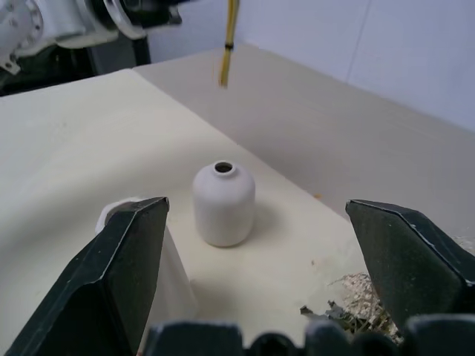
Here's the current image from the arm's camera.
How long is the round vase at its longest point?
10.4 cm
What's the minimum gripper opening that fits around the round vase?
6.8 cm
